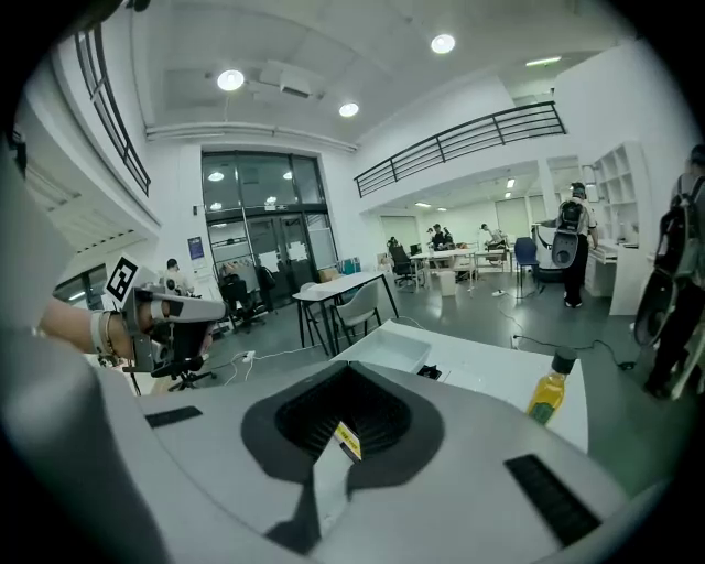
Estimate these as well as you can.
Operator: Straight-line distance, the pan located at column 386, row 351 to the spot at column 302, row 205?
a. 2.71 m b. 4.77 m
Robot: b
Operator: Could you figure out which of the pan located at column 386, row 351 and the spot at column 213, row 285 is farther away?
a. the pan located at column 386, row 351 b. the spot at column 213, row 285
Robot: b
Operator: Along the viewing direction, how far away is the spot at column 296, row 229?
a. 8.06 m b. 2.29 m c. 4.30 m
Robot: c
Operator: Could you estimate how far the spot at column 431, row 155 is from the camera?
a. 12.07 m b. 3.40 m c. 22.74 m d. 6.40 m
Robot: b
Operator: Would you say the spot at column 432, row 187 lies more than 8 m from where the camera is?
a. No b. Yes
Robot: a
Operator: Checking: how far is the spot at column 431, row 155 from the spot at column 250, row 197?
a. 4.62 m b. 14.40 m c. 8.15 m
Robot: a
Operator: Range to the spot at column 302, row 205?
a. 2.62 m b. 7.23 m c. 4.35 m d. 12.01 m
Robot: c
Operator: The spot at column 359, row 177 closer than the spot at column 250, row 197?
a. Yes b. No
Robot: b
